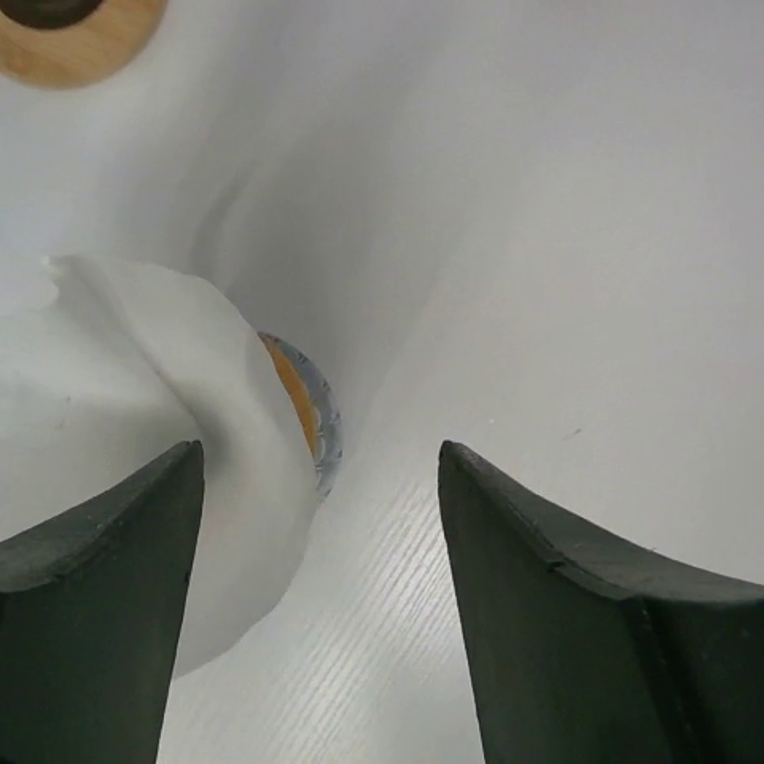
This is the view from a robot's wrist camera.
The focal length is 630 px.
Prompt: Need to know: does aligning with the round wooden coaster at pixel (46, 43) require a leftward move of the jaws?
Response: yep

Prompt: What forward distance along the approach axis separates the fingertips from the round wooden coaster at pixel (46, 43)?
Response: 258 mm

